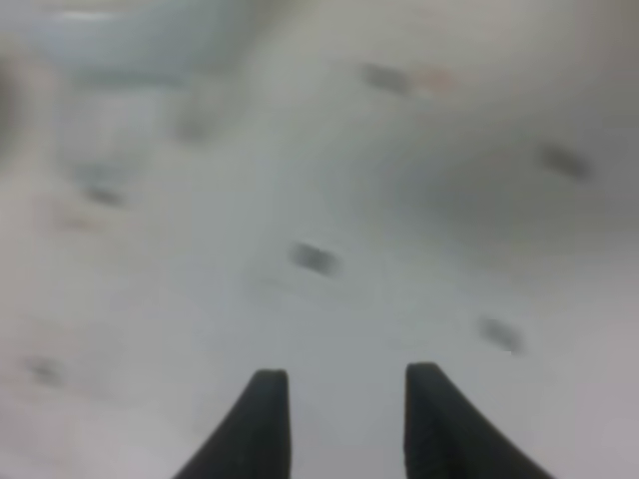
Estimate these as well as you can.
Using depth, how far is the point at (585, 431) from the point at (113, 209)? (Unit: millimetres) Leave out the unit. 193
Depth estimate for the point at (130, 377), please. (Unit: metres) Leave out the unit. 0.233
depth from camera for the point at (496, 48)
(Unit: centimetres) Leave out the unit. 21.9
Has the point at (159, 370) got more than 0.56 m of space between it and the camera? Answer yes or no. No.
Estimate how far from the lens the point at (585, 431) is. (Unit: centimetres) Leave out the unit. 22.4
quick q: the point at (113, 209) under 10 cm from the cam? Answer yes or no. No.
